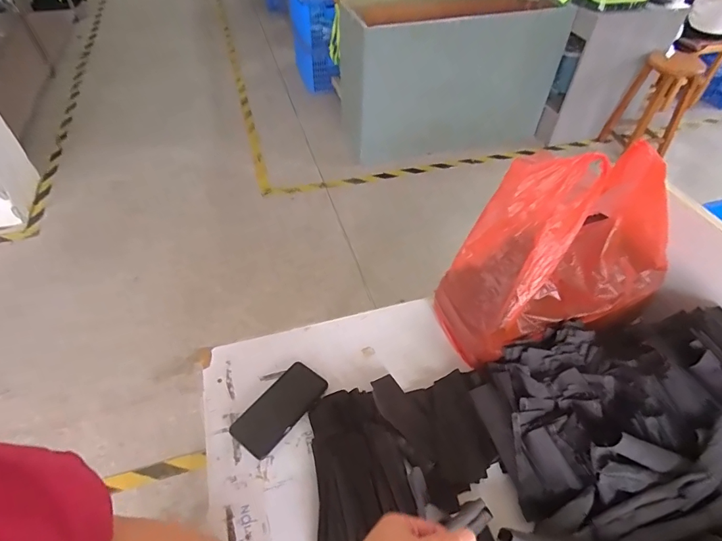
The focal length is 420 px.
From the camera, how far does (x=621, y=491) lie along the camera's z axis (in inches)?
22.46

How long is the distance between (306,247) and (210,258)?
470 millimetres

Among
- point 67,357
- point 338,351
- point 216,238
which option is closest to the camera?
point 338,351

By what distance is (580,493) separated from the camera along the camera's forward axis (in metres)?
0.585

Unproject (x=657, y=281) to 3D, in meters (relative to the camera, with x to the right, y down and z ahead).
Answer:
(0.513, 0.018, 0.719)

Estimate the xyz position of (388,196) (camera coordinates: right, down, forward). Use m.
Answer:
(0.156, -0.412, 2.332)

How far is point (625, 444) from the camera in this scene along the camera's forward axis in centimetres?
56.0

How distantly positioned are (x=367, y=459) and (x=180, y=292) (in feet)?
5.125

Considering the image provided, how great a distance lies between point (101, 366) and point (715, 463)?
6.670ft

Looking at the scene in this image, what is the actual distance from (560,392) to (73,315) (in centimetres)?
201.0

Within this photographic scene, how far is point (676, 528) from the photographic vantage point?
1.719ft

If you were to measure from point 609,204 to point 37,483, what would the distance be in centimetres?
75.7

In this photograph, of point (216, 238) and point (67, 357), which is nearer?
point (67, 357)

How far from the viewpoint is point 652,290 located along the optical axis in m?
0.723

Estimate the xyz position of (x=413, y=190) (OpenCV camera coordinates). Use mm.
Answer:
(299, -453, 2353)

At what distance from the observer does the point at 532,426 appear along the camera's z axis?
0.613 metres

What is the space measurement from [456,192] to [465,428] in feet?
5.852

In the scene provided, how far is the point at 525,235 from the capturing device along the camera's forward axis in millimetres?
665

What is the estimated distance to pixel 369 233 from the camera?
7.190 ft

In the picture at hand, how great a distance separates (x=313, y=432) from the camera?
0.683 m

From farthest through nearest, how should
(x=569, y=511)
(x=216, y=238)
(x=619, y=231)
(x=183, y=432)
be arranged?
(x=216, y=238) → (x=183, y=432) → (x=619, y=231) → (x=569, y=511)

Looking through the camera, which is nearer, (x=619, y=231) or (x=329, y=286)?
(x=619, y=231)

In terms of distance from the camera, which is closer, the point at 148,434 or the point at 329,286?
the point at 148,434
